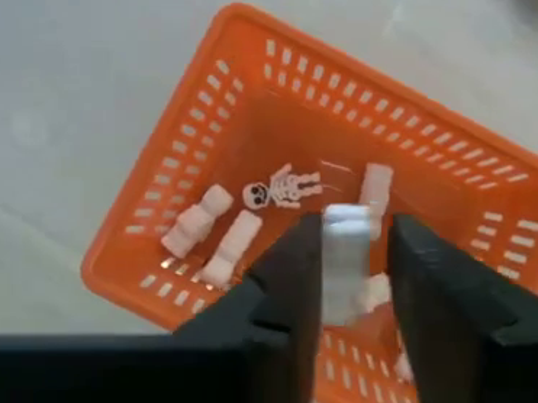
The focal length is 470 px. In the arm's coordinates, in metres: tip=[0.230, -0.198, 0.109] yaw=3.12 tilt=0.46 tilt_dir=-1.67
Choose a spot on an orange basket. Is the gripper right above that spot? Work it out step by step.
Orange basket: at (276, 103)
Where the gripper would land: (334, 221)
Offset right in the image: about -0.027 m
Offset up in the image: about 0.055 m
Image right, in the arm's axes = (cos(yaw), sin(yaw)) = (cos(3.12), sin(3.12)) = (-1.000, 0.022)
Image up, in the arm's axes = (-sin(yaw), cos(yaw)) = (-0.022, -1.000)
Move = offset right * image right + offset up * image up = -0.027 * (-1.000, 0.022) + 0.055 * (-0.022, -1.000) = (0.026, -0.056) m
New position = tip + move = (0.230, -0.198) + (0.026, -0.056) = (0.256, -0.254) m
Length of the move = sqrt(0.026^2 + (-0.056)^2) = 0.062 m
Lined up (within 0.02 m)? 0.062 >= 0.02, so no
